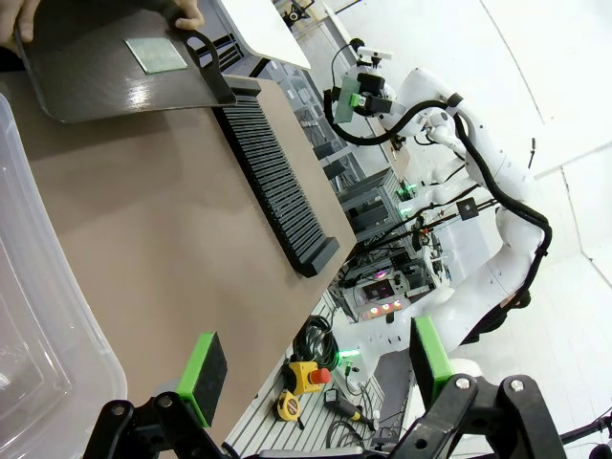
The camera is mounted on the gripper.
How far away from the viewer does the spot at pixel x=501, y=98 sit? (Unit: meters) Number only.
2.644
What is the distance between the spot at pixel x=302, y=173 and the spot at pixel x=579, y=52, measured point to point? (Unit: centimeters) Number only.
323.1
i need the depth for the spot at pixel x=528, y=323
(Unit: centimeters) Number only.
236.6
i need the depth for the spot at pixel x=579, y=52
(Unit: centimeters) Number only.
216.6
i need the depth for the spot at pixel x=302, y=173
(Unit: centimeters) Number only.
94.2
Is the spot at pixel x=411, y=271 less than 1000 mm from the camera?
no
